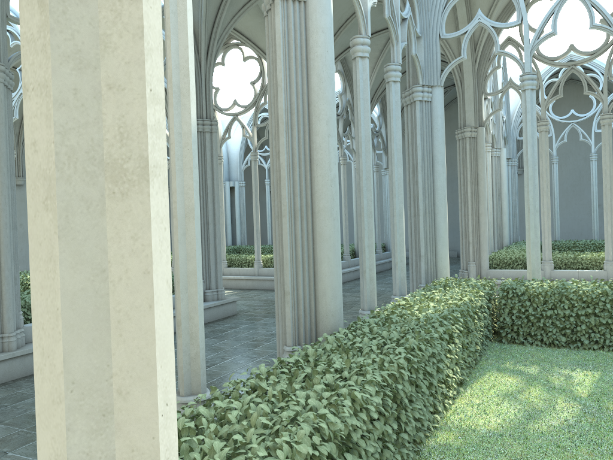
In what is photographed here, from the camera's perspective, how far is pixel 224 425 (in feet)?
9.25

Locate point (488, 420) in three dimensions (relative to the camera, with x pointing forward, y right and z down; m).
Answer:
(4.71, 1.62, 1.69)

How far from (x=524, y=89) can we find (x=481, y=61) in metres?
5.11

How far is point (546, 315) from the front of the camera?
7.26 m

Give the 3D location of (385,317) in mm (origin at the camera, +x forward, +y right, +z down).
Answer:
(5142, 762, 844)

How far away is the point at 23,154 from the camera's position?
20910 millimetres

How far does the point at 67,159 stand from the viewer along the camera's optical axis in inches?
25.0

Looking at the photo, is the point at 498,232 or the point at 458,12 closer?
the point at 458,12

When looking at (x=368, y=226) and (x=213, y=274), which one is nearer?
(x=368, y=226)

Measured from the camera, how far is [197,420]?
2574 millimetres

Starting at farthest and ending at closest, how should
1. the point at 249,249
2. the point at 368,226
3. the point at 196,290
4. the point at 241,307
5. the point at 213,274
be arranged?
1. the point at 249,249
2. the point at 241,307
3. the point at 213,274
4. the point at 368,226
5. the point at 196,290

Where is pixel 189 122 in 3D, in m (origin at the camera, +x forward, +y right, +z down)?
(3.35, -0.74, -0.68)

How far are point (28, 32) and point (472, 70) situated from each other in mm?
13302

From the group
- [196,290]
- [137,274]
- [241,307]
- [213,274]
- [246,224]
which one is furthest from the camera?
[246,224]

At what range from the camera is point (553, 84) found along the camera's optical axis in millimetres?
22299

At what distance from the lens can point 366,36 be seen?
20.6ft

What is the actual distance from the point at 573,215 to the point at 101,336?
25.7 meters

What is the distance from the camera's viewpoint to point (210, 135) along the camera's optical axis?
10905 millimetres

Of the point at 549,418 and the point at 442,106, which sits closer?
the point at 549,418

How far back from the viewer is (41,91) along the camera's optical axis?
2.09ft

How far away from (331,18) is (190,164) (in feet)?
7.31

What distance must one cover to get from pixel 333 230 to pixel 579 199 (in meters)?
22.0

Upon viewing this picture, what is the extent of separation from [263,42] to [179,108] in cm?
1207
